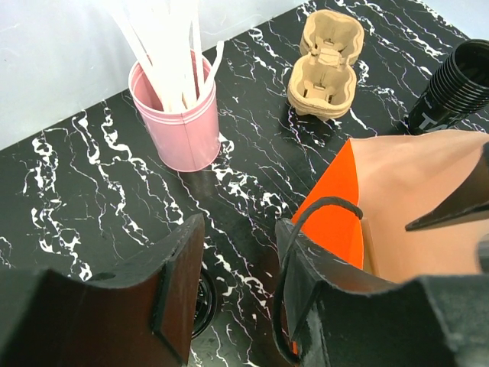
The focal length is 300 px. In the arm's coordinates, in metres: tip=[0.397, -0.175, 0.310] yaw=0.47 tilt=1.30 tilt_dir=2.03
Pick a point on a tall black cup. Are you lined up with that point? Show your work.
Tall black cup: at (455, 93)
Going straight down, the gripper lands at: (236, 288)
Gap right in the picture ≈ 0.304 m
Gap up in the picture ≈ 0.249 m
Picture right, in the arm's axes = (cos(yaw), sin(yaw)) = (cos(0.47), sin(0.47)) = (0.892, 0.453)
Picture up, in the arm's axes = (-sin(yaw), cos(yaw)) = (-0.453, 0.892)
Move = gap right × picture right + gap up × picture up = 0.304 × (0.892, 0.453) + 0.249 × (-0.453, 0.892) = (0.158, 0.360) m
Target = tip + move = (0.397, -0.175) + (0.158, 0.360) = (0.555, 0.185) m
Distance to move = √(0.158² + 0.360²) = 0.393 m
Lined up (within 0.02 m)? 0.393 ≥ 0.02, so no
